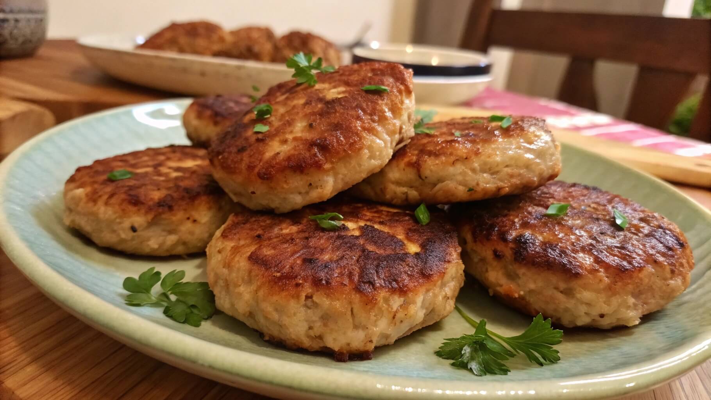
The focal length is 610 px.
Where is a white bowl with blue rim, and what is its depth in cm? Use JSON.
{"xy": [434, 69], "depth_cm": 46.1}
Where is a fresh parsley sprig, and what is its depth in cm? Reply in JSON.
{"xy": [495, 352], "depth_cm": 18.6}
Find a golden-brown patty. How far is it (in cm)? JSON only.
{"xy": [335, 275], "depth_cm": 18.9}
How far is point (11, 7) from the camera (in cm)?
46.3
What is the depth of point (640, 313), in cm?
20.5
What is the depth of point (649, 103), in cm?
63.0
